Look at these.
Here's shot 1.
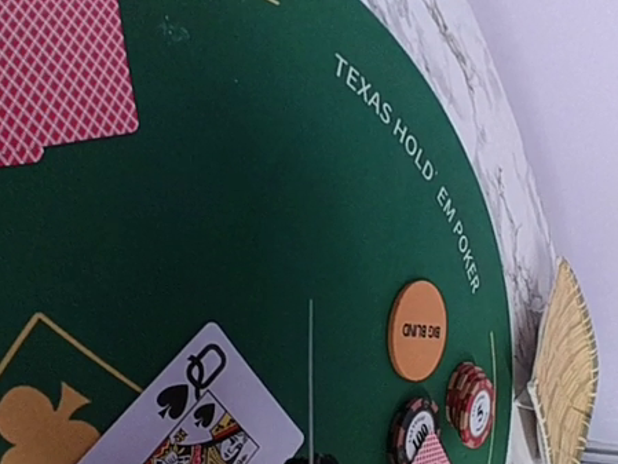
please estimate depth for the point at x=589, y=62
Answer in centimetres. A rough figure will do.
about 32 cm
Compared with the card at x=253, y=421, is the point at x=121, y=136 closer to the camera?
yes
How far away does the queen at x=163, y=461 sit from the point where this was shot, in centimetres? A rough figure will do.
about 13 cm
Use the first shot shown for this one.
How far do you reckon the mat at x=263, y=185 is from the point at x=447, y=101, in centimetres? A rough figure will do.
about 17 cm
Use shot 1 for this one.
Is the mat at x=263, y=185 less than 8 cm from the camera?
no
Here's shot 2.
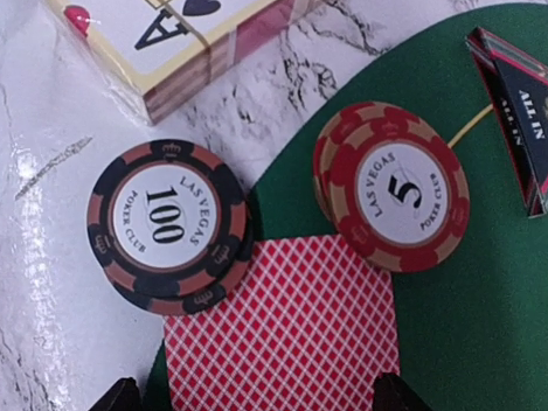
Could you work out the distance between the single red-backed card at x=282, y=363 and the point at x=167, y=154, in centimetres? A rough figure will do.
about 6 cm
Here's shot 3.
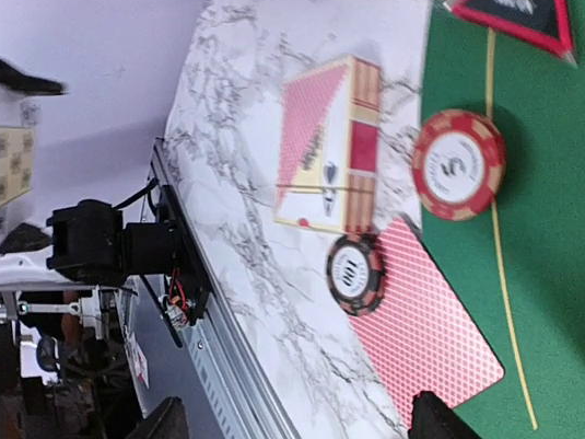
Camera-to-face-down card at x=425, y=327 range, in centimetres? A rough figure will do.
about 16 cm
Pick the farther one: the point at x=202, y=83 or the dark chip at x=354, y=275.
the point at x=202, y=83
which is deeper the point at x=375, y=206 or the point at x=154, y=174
the point at x=154, y=174
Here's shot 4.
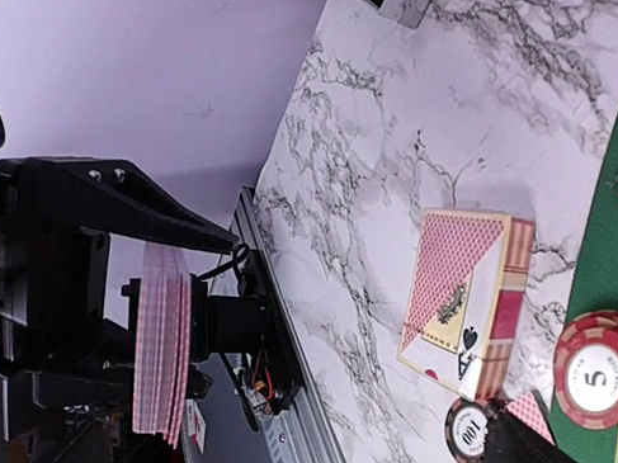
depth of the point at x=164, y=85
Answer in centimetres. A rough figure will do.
about 50 cm
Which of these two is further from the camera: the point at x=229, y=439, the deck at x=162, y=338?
the point at x=229, y=439
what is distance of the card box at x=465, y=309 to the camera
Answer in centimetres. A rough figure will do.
about 20 cm
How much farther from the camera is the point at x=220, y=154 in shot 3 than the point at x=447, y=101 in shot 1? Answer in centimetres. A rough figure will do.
8 cm
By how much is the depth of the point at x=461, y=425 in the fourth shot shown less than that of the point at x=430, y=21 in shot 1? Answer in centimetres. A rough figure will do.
7 cm
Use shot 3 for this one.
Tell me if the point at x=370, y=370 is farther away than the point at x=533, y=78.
yes
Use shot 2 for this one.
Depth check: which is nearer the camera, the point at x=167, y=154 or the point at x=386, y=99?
the point at x=167, y=154
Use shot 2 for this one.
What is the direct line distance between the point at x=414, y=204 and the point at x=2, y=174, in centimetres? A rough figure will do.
about 11 cm
